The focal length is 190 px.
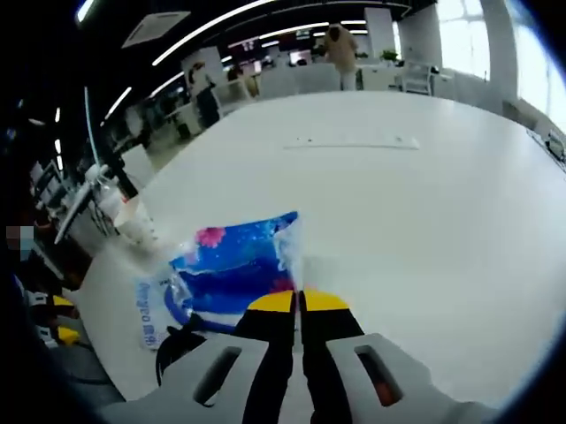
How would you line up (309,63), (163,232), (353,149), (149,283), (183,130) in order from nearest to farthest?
(149,283) < (163,232) < (353,149) < (309,63) < (183,130)

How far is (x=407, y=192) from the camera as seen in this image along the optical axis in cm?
22.7

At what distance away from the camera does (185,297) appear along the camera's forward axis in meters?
0.155

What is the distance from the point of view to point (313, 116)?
0.516 m

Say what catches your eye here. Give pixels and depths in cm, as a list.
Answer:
- thin white strip (350, 143): 35.0 cm
- white round table (416, 220): 19.2 cm
- blue plastic packet (232, 265): 14.1 cm

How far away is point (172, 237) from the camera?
268 millimetres

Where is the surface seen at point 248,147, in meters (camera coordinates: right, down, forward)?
(-0.105, -0.148, 0.439)

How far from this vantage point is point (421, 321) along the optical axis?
0.114m

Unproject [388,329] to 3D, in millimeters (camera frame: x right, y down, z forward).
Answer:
(85, 106, 121)

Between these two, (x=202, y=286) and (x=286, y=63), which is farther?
(x=286, y=63)

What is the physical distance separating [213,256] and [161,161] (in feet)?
13.173

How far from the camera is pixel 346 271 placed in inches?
6.83

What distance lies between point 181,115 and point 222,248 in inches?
179.25

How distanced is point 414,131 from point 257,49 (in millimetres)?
3561

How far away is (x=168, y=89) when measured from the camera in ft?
10.277

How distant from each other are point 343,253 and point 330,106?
0.555 metres

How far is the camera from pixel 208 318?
0.137 metres

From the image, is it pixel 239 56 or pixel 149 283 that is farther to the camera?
pixel 239 56
